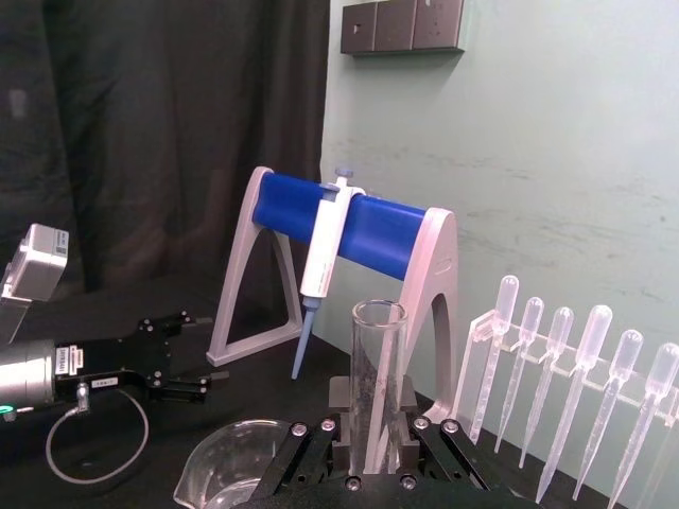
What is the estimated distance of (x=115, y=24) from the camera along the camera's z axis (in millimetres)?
671

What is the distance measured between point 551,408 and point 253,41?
2.955 ft

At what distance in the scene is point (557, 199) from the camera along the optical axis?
0.673 metres

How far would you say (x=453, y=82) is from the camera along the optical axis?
74.8cm

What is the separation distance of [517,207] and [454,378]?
1.203 feet

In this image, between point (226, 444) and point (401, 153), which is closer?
point (226, 444)

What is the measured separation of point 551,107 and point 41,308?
0.896 m

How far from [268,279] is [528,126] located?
0.665 m

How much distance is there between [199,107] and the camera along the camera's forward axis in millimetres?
803

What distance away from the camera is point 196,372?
0.575 metres

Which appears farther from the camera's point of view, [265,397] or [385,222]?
[265,397]

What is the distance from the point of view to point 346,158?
3.107 feet

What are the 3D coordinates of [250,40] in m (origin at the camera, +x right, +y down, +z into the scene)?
(-0.173, -0.424, 0.820)

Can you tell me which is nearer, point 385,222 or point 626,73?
point 385,222

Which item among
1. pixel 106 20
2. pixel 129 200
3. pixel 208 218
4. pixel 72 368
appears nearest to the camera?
pixel 72 368

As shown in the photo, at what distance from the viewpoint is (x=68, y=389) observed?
0.372m

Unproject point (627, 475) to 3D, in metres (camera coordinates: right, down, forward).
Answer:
(0.214, 0.164, 0.308)

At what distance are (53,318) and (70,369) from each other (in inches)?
14.66

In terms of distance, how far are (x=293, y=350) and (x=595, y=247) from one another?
0.501m

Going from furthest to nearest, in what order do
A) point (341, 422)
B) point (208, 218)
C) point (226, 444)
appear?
point (208, 218) → point (226, 444) → point (341, 422)

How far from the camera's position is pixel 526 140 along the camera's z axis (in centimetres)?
68.6

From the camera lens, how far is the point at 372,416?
134 mm

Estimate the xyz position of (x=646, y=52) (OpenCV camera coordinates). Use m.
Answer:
(0.420, -0.277, 0.566)
